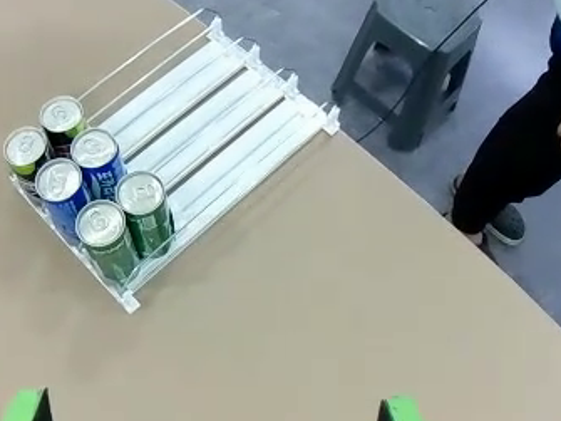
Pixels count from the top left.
For a two-finger grasp, how wide is the green can at x=139, y=192? I need it in millimetres.
roughly 44 millimetres

For the rack at x=210, y=119 and the blue can at x=94, y=150, which is farther from the camera?
the rack

Estimate, in the real 3D scene, the distance from the rack at x=210, y=119 to the blue can at x=94, y=150. I need it in millimetres.
roughly 223 millimetres

